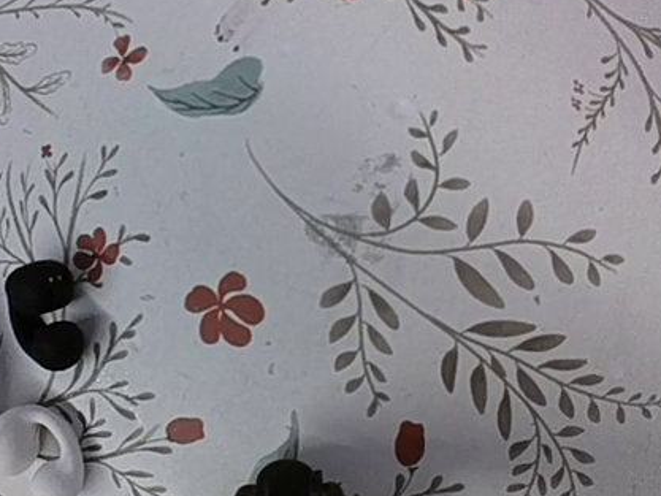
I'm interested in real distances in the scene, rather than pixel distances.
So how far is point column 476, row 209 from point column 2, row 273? 119 millimetres
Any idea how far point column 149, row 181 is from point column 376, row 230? 53 millimetres
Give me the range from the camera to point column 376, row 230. 109 millimetres
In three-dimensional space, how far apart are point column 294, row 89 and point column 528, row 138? 51 millimetres
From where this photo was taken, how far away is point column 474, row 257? 105 millimetres
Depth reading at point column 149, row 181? 119 millimetres
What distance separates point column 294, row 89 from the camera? 114 millimetres
